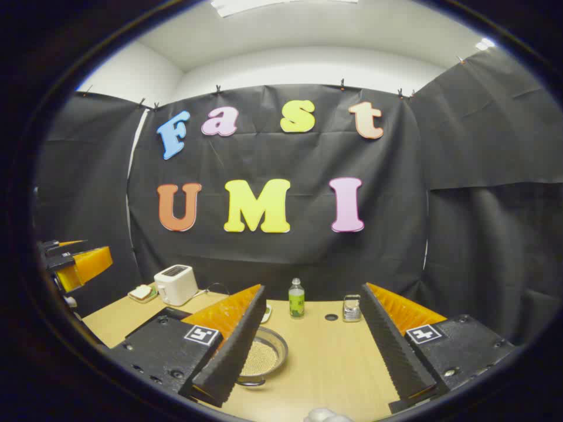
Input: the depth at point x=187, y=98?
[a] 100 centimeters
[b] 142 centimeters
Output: [a] 100 centimeters
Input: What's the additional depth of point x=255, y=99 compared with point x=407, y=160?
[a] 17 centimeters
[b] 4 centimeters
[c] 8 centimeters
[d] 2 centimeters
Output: [a] 17 centimeters
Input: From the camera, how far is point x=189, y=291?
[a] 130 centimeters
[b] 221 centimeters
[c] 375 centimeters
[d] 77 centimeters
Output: [d] 77 centimeters
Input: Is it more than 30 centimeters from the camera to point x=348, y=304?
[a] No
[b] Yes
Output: [b] Yes
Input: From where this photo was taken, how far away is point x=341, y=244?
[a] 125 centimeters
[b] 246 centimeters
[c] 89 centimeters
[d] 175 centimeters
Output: [c] 89 centimeters
